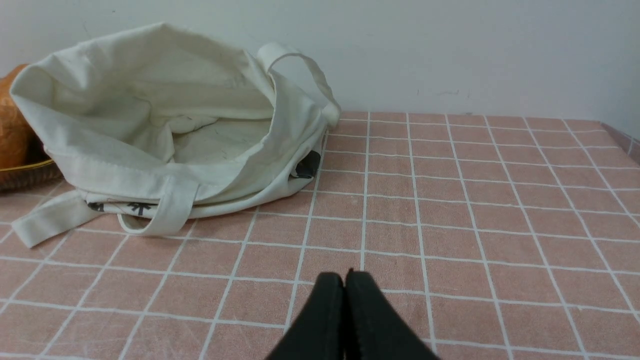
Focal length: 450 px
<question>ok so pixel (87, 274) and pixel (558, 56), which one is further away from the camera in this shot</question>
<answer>It would be pixel (558, 56).</answer>
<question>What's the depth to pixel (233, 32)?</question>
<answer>Around 53.7 centimeters.</answer>
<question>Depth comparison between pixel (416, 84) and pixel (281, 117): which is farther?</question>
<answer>Pixel (416, 84) is deeper.</answer>
